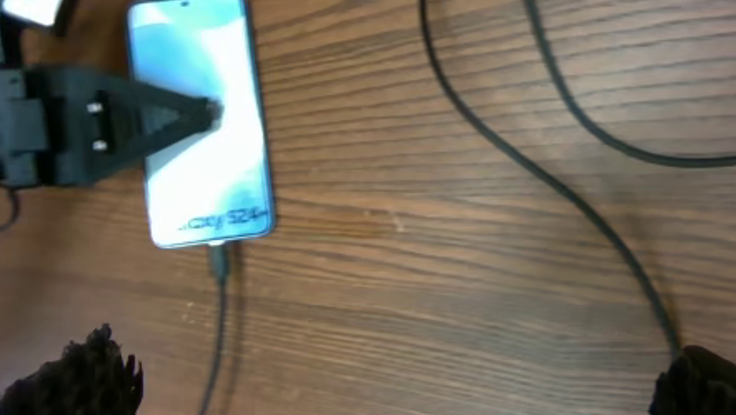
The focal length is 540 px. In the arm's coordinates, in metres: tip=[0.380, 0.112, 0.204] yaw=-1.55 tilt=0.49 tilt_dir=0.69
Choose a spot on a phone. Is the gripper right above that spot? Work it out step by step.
Phone: pixel (208, 199)
Spot straight below the gripper: (534, 221)
Offset right in the image ≈ -0.208 m
Offset up in the image ≈ 0.005 m
Image right, in the arm's axes = (cos(yaw), sin(yaw)) = (cos(-1.55), sin(-1.55)) = (0.021, -1.000)
Image up, in the arm's axes = (-sin(yaw), cos(yaw)) = (1.000, 0.021)
Move = offset right × image right + offset up × image up = -0.208 × (0.021, -1.000) + 0.005 × (1.000, 0.021) = (0.001, 0.208) m
Target = tip + move = (0.380, 0.112) + (0.001, 0.208) = (0.381, 0.320) m
Length of the move = √(0.001² + 0.208²) = 0.208 m
Lined up (within 0.02 m)? 0.208 ≥ 0.02, so no
